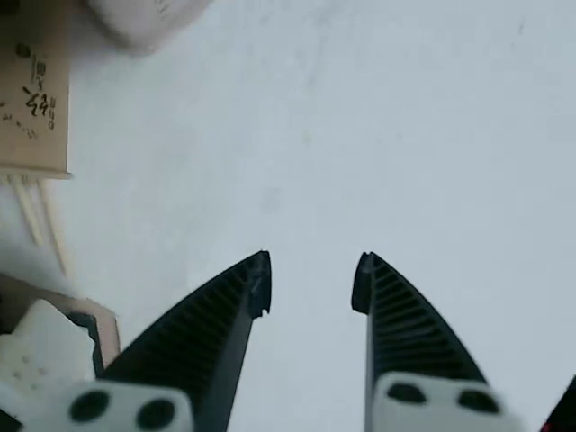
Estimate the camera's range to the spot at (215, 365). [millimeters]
88 mm
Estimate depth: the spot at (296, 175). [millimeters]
264 mm
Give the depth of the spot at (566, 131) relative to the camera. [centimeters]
31.7 cm
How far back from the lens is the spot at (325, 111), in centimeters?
26.1 cm
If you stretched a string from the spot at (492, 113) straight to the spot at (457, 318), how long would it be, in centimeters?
15.8 cm
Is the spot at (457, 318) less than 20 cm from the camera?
no
